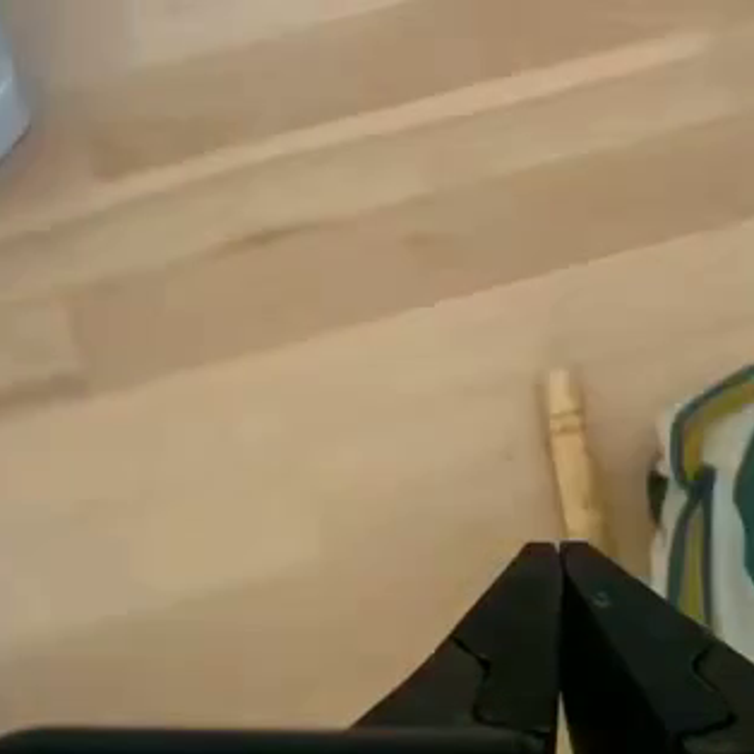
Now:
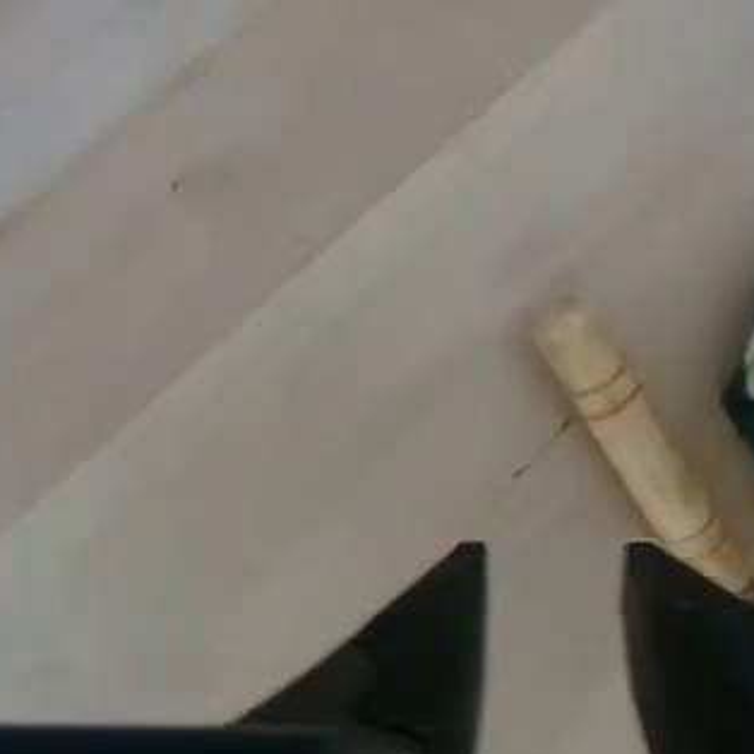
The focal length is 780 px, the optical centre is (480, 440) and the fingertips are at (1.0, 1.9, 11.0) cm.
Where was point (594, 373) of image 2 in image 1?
[560, 407]
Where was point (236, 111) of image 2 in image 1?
[449, 218]
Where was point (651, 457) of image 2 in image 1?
[576, 471]
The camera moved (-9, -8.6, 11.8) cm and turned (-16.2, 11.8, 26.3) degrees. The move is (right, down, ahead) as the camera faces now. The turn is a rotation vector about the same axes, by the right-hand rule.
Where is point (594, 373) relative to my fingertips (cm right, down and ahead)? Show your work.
In image 1: (560, 407)
Lens distortion: small
Without the rotation = (560, 407) rotated by (16.2, -11.8, -26.3) degrees = (327, 187)
Parallax in x = 327 - 594 = -267 px
Pixels from centre = 327 - 480 = -153 px
Depth = (focal length × move right - pixels from centre × move ahead) / parallax = (780 × (-9) - (-153) × 11.8) / (-267) = (-7020 - (-1805.4)) / (-267) = -5214.6 / (-267) = 19.5 cm
Right of the camera = (x - centre x) × depth / focal length = (594 - 480) × 19.5 / 780 = 2.9 cm
Down from the camera = (y - centre y) × depth / focal length = (373 - 440) × 19.5 / 780 = -1.7 cm
From the fingertips = (right, down, depth) - fingertips = (2.9, -1.7, 19.5) - (1.0, 1.9, 11.0) = (1.9, -3.6, 8.5) cm
If I closed now, would that point be between the fingertips? no
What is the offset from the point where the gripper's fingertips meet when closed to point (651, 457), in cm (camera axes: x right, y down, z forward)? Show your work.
In image 1: (576, 471)
Lens distortion: small
Without the rotation = (576, 471) rotated by (16.2, -11.8, -26.3) degrees = (372, 244)
Parallax in x = 372 - 651 = -279 px
Pixels from centre = 372 - 480 = -108 px
Depth = (focal length × move right - pixels from centre × move ahead) / parallax = (780 × (-9) - (-108) × 11.8) / (-279) = (-7020 - (-1274.4)) / (-279) = -5745.6 / (-279) = 20.6 cm
Right of the camera = (x - centre x) × depth / focal length = (651 - 480) × 20.6 / 780 = 4.5 cm
Down from the camera = (y - centre y) × depth / focal length = (457 - 440) × 20.6 / 780 = 0.4 cm
From the fingertips = (right, down, depth) - fingertips = (4.5, 0.4, 20.6) - (1.0, 1.9, 11.0) = (3.5, -1.5, 9.6) cm
If I closed now, would that point be between the fingertips? no
